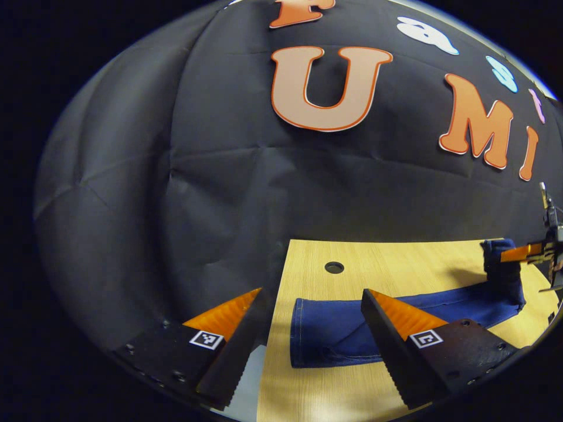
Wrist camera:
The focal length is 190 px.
is the point at <159, 260> closer than 20 centimetres to the camera
Answer yes or no.
Answer: no
Would you say the point at <301, 187> sits under 100 centimetres away from the camera? Answer yes or no.
Answer: yes
Determine whether the point at <344, 305> or the point at <214, 283> is closer to the camera.
Answer: the point at <344, 305>
